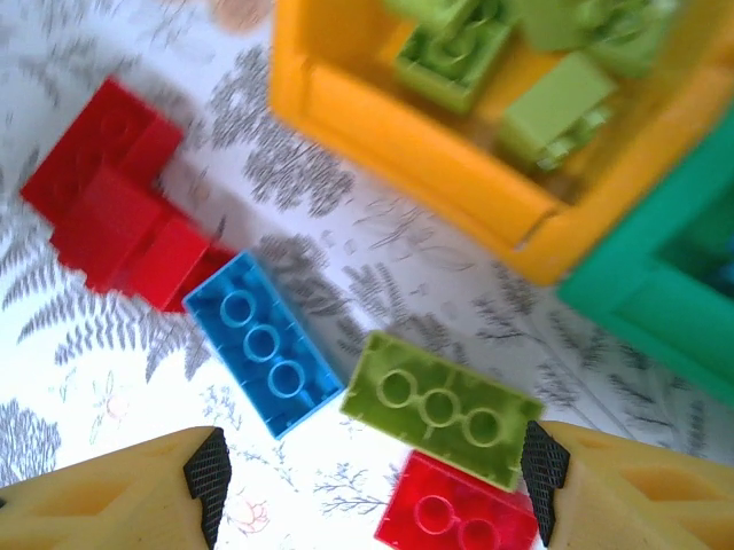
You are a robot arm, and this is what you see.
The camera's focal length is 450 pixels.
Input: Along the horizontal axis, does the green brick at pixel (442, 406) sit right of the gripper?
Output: yes
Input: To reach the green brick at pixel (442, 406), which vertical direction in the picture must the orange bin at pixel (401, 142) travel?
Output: down
